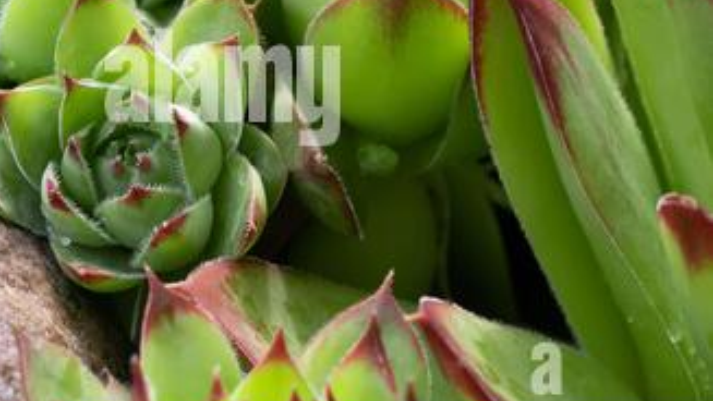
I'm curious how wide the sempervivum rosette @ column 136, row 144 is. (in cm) about 2.7 centimeters
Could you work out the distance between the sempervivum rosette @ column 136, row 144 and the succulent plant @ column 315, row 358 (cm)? about 3.2 centimeters
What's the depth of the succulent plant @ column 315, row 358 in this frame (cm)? about 21.0 centimeters
